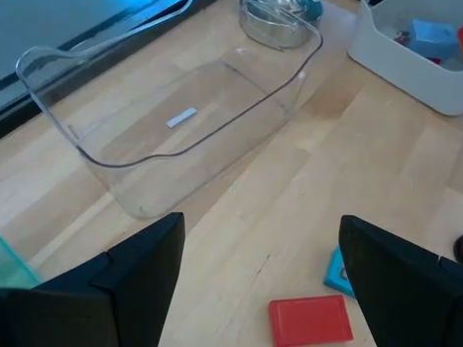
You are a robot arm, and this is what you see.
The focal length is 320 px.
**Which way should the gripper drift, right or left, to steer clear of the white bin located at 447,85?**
left

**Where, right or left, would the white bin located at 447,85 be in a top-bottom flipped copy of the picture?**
right

